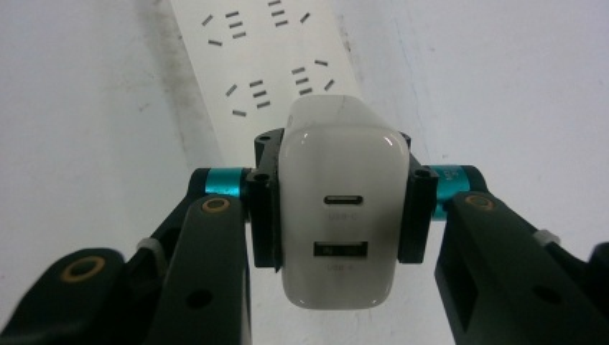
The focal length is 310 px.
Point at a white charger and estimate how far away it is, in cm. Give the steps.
Pixel: (343, 153)
Opposite edges: (280, 201), (402, 201)
Apparent span = 402 - 280 = 122 px
Actual span ≈ 3.3 cm
Distance from the camera = focal length · actual span / apparent span = 310 · 3.3 / 122 = 8.4 cm
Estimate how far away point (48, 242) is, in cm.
18.4
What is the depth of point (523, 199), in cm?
22.3
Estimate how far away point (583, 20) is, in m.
0.239
